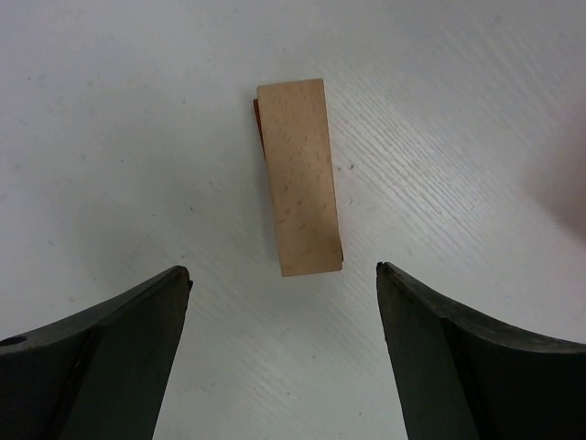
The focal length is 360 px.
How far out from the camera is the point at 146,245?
0.202 m

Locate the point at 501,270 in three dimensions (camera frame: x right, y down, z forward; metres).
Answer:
(0.116, 0.027, 0.202)

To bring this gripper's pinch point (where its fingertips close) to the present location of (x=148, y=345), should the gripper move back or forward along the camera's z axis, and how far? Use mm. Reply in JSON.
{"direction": "back", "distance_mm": 42}

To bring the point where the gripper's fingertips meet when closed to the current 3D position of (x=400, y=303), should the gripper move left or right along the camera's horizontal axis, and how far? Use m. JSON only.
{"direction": "right", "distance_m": 0.038}

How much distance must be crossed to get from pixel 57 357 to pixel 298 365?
16.5 cm

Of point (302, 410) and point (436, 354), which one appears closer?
point (436, 354)

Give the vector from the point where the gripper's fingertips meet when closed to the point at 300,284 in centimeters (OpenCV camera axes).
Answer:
(0.9, 1.6, 5.6)

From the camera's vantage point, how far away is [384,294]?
0.444 ft

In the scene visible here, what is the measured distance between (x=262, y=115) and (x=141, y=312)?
0.099m

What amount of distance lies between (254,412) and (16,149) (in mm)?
202

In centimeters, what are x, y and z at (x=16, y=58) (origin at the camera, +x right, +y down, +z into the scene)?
(-14.4, -8.5, 18.4)

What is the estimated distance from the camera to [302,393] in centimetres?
21.7

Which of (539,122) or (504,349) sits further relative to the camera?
(539,122)

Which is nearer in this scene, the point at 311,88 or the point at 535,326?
the point at 311,88

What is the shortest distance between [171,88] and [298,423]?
207 millimetres

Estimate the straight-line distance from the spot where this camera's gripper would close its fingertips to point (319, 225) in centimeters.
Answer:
3.1

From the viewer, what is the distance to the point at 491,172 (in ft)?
0.631

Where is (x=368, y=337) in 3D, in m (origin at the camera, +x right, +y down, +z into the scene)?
(0.043, 0.067, 0.210)

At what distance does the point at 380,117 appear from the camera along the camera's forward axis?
0.188 m

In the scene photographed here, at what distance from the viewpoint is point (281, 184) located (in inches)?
6.52

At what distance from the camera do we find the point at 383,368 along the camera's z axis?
214mm

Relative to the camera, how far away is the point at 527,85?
18.4 cm

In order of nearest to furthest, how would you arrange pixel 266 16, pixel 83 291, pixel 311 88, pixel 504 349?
pixel 504 349 < pixel 311 88 < pixel 266 16 < pixel 83 291

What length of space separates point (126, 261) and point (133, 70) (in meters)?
0.103

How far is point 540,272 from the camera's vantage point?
0.202 metres

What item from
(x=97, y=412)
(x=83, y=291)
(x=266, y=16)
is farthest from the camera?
(x=83, y=291)

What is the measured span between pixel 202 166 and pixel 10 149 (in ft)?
0.343
